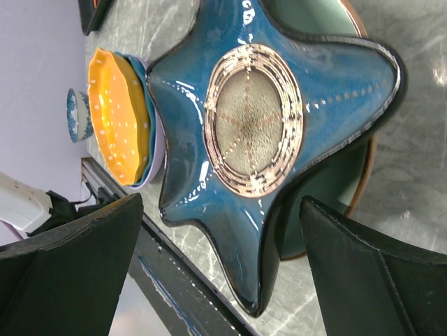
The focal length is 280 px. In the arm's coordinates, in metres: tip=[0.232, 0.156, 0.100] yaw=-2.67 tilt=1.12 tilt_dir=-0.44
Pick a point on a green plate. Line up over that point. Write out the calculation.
Green plate: pixel (310, 15)
Going straight down, the gripper lands at: (276, 191)
Error right in the image: about 0.028 m
Error up in the image: about 0.097 m
Image right, in the arm's axes = (cos(yaw), sin(yaw)) = (cos(-2.67), sin(-2.67)) = (-0.891, -0.454)
Image up, in the arm's axes = (-sin(yaw), cos(yaw)) = (0.454, -0.891)
Move = error right * image right + error up * image up = 0.028 * (-0.891, -0.454) + 0.097 * (0.454, -0.891) = (0.019, -0.099) m
New position = tip + move = (0.232, 0.156) + (0.019, -0.099) = (0.251, 0.057) m
Distance to move = sqrt(0.019^2 + (-0.099)^2) = 0.101 m
Lined up to begin with (within 0.02 m)? 0.101 >= 0.02, so no
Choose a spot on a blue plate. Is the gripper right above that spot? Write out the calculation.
Blue plate: pixel (152, 126)
Going straight down, the gripper lands at: (276, 191)
Error right in the image: about -0.211 m
Error up in the image: about 0.051 m
Image right, in the arm's axes = (cos(yaw), sin(yaw)) = (cos(-2.67), sin(-2.67)) = (-0.891, -0.454)
Image up, in the arm's axes = (-sin(yaw), cos(yaw)) = (0.454, -0.891)
Move = error right * image right + error up * image up = -0.211 * (-0.891, -0.454) + 0.051 * (0.454, -0.891) = (0.211, 0.050) m
New position = tip + move = (0.232, 0.156) + (0.211, 0.050) = (0.443, 0.206) m
Distance to move = sqrt(0.211^2 + 0.050^2) = 0.217 m
Lined up (within 0.02 m)? 0.217 >= 0.02, so no
